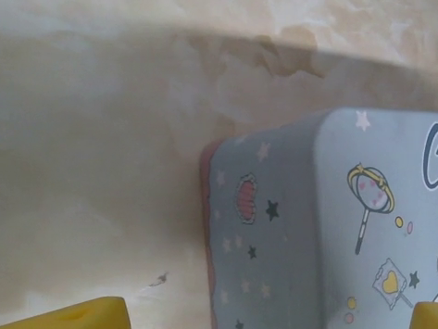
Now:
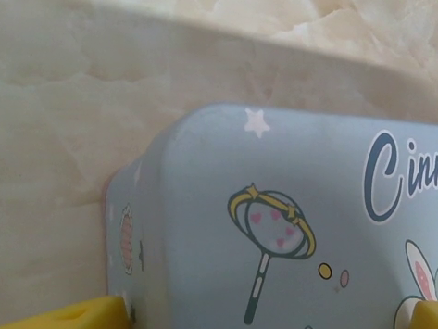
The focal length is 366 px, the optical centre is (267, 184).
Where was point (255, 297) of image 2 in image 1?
moved
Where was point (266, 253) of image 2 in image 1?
moved
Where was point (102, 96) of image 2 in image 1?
out of view
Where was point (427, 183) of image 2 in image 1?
moved
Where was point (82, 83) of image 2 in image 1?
out of view
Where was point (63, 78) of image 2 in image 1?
out of view
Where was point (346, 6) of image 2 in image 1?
out of view
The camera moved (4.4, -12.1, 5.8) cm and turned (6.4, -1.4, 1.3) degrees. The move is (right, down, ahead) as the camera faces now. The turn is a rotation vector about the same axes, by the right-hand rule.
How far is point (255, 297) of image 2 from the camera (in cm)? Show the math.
Same point in image 1: it moved, so can't triangulate
Depth ~ 6.9 cm
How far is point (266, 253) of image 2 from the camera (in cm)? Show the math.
Same point in image 1: it moved, so can't triangulate
Depth ~ 7.1 cm
